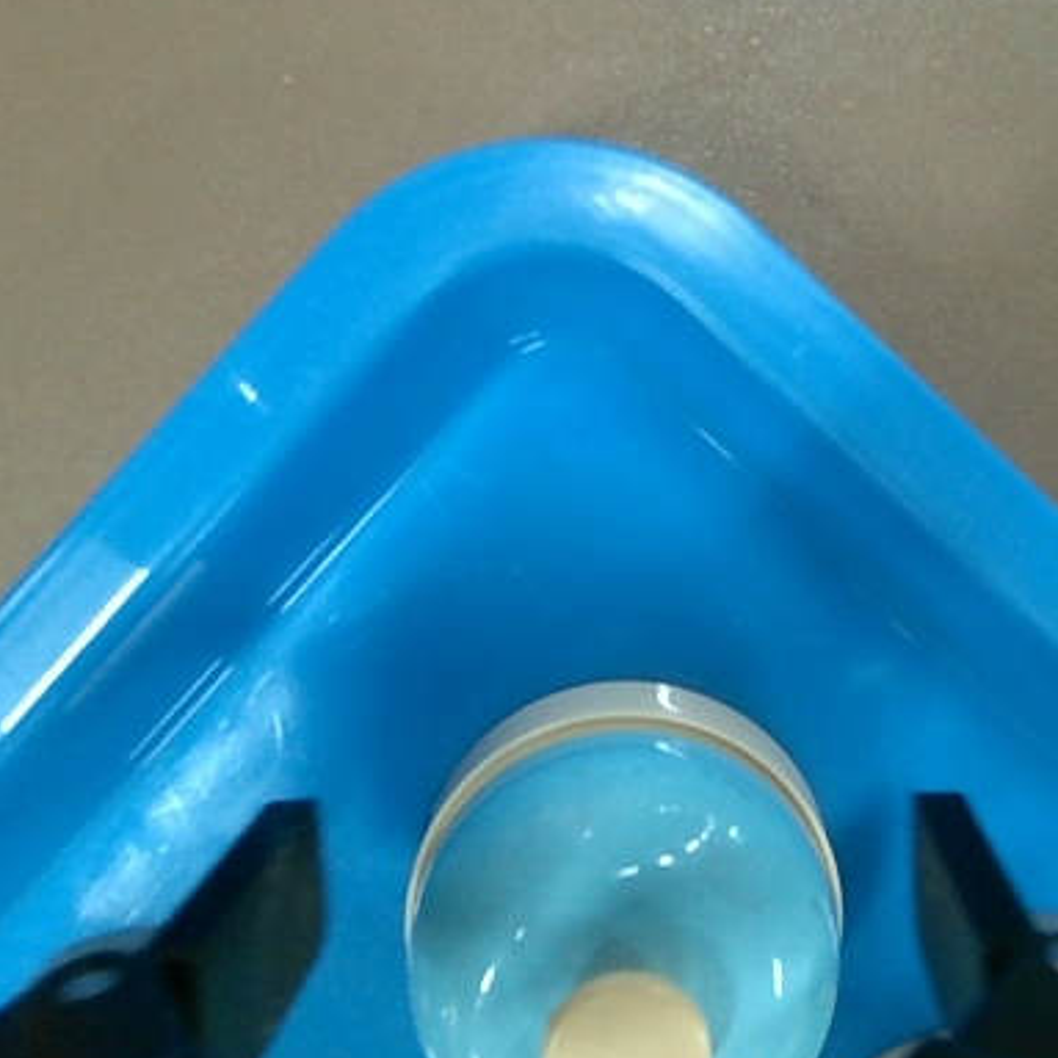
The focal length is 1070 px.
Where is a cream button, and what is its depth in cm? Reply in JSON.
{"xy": [631, 1034], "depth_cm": 12.4}
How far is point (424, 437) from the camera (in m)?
0.163
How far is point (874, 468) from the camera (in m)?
0.137
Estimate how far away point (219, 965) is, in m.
0.118
